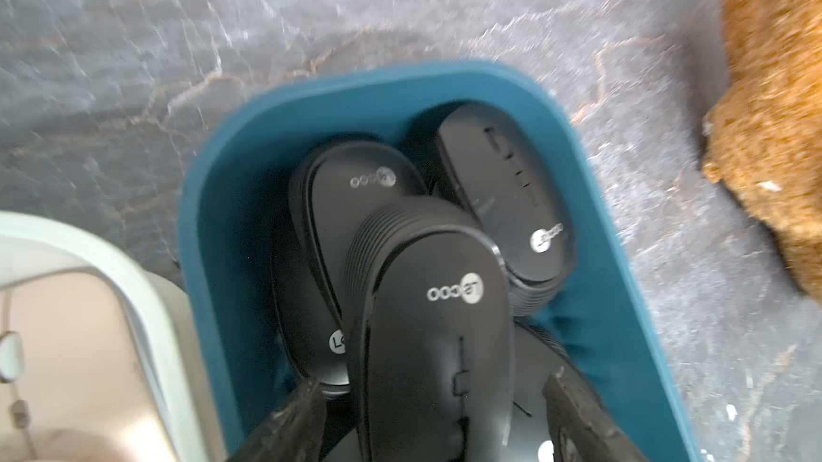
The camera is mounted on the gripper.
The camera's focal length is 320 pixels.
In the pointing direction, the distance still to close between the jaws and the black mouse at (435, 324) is 0.6 centimetres.
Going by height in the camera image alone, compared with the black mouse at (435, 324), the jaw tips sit lower.
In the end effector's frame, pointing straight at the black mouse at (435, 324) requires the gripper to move up.
